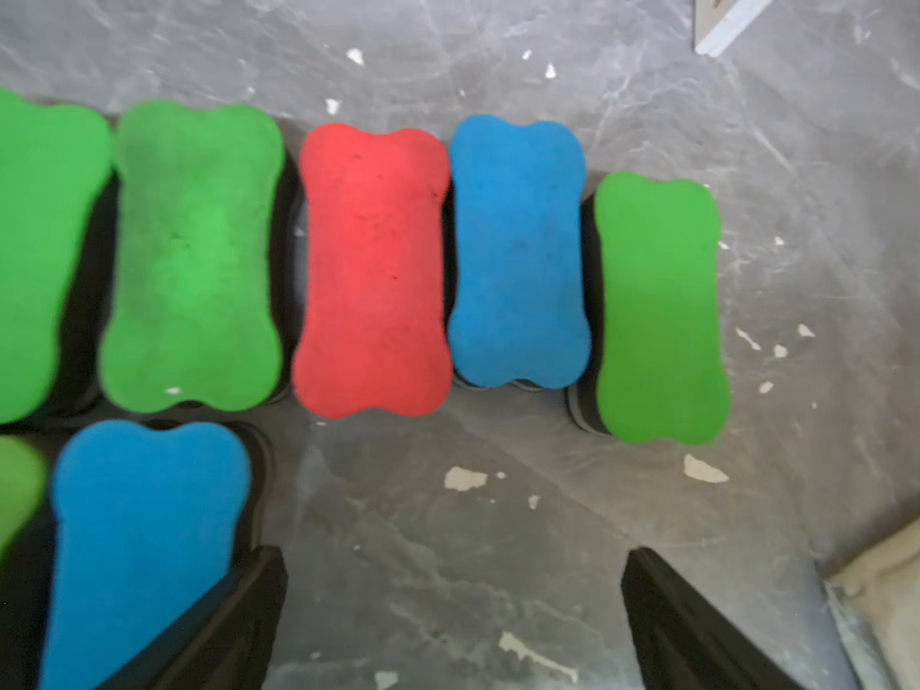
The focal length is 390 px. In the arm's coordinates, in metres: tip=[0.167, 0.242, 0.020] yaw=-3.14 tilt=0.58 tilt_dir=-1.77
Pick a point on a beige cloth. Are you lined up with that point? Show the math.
Beige cloth: pixel (897, 597)
Where the gripper would land: (441, 541)
Gap right in the picture ≈ 0.151 m
Gap up in the picture ≈ -0.021 m
Picture right, in the arm's axes = (cos(yaw), sin(yaw)) = (cos(-3.14), sin(-3.14)) = (-1.000, -0.002)
Picture up, in the arm's axes = (-sin(yaw), cos(yaw)) = (0.002, -1.000)
Move = gap right × picture right + gap up × picture up = 0.151 × (-1.000, -0.002) + (-0.021) × (0.002, -1.000) = (-0.151, 0.021) m
New position = tip + move = (0.167, 0.242) + (-0.151, 0.021) = (0.016, 0.263) m
Length of the move = √((-0.151)² + 0.021²) = 0.152 m
Lined up (within 0.02 m)? 0.152 ≥ 0.02, so no
